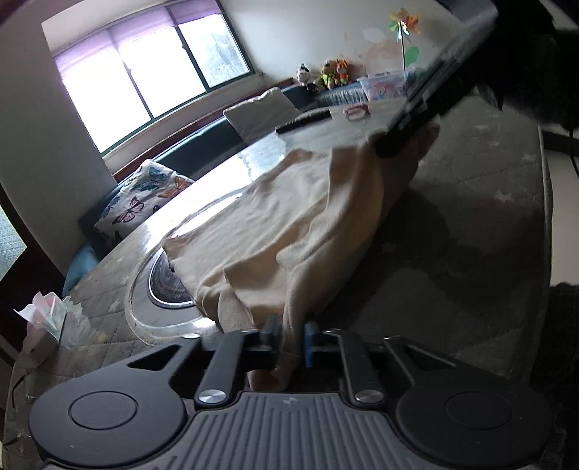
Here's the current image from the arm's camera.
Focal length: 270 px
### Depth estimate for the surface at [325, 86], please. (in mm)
2138 mm

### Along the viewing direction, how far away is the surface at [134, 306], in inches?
11.8 in

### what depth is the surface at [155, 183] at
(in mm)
1482 mm

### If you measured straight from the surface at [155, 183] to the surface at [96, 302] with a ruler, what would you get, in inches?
53.1 in

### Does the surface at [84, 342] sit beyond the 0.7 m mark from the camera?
no

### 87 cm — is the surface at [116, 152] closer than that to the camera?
no

